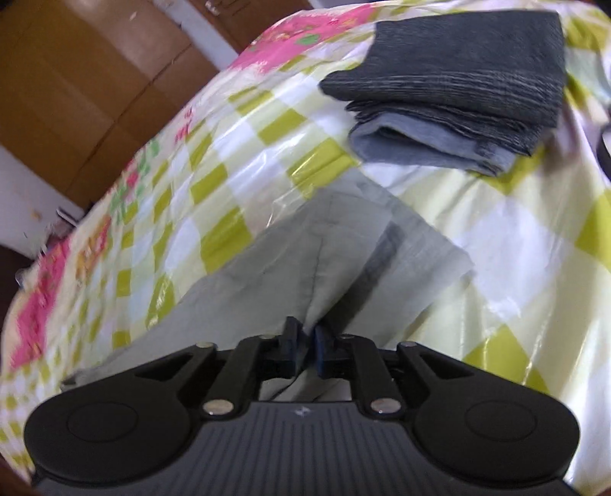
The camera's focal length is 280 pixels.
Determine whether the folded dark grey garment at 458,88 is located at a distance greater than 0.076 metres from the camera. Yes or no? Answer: yes
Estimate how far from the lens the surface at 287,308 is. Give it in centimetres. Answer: Roughly 15.9 centimetres from the viewpoint.
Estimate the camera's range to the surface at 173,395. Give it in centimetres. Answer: The camera is 5.9 centimetres from the surface at 173,395.
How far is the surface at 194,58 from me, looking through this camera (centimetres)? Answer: Its depth is about 170.7 centimetres.
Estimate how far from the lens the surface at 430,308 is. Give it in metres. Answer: 0.130 metres.
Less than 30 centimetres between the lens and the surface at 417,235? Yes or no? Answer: yes
